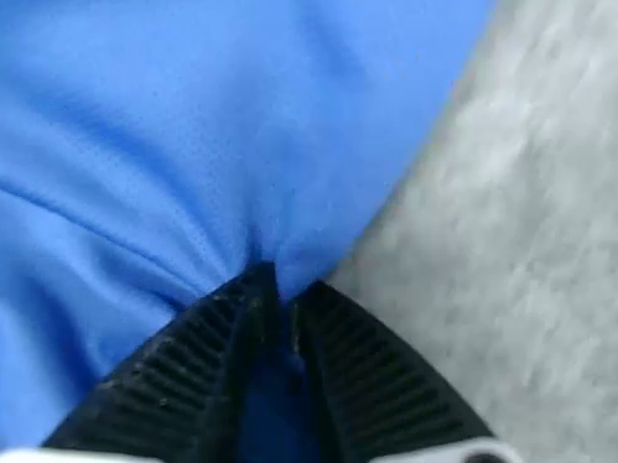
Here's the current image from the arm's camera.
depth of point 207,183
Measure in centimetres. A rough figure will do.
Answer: 11
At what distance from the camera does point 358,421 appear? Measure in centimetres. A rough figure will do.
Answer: 9
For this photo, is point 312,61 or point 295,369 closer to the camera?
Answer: point 312,61
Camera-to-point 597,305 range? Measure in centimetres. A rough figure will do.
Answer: 12
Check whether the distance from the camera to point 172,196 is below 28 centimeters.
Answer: yes
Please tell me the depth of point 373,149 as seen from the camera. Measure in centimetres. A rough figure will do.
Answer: 10
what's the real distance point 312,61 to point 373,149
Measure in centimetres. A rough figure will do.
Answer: 2
